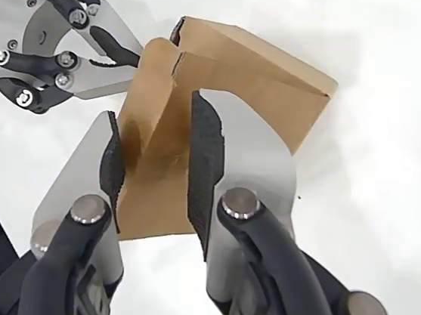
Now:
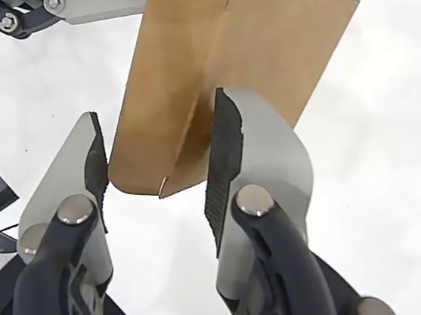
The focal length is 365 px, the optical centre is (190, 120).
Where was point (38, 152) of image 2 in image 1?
hidden
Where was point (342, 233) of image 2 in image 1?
out of view
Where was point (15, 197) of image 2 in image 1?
hidden
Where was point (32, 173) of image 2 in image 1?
hidden
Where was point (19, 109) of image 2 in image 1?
hidden
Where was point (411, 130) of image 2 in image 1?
out of view
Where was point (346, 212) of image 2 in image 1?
out of view
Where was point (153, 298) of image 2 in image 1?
out of view
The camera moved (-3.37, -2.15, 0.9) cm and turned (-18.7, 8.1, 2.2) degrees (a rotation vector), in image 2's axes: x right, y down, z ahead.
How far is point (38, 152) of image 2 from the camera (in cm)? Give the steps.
In image 1: hidden, so can't triangulate
Estimated depth: about 33.8 cm
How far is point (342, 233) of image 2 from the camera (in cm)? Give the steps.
In image 1: out of view, so can't triangulate
Estimated depth: about 28.8 cm
